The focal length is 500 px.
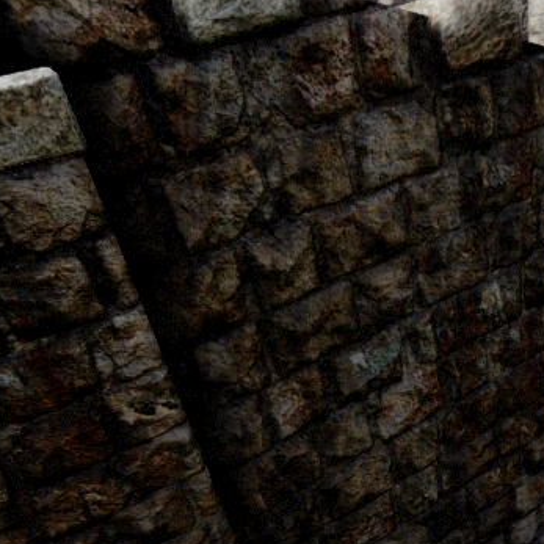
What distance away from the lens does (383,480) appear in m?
3.80

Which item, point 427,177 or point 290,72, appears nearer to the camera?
point 290,72

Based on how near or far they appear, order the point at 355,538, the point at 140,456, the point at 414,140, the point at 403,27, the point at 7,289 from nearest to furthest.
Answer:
the point at 7,289
the point at 140,456
the point at 403,27
the point at 414,140
the point at 355,538

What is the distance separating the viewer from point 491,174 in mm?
3432

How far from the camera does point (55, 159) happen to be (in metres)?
1.95

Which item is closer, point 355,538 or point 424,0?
point 424,0

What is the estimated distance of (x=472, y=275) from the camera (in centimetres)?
361

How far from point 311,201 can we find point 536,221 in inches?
77.2

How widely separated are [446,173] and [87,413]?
2545 millimetres

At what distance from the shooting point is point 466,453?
4157mm

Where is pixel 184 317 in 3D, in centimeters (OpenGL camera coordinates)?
(-48, -26, -275)

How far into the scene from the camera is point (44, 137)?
190cm

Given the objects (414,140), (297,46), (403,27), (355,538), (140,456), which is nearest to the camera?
(140,456)

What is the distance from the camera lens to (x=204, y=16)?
7.77ft

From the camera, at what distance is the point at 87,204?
203 cm

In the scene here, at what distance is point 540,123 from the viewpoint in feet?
11.5

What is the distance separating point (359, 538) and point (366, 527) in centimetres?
10

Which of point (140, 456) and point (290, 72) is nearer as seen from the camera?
point (140, 456)

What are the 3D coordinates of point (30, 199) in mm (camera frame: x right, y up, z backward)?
(-905, 262, -1945)

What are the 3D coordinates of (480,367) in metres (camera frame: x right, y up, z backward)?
(1.68, -0.78, -3.93)

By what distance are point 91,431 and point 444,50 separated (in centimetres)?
278

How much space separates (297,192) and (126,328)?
48.0 inches

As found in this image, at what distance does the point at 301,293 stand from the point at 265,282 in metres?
0.26
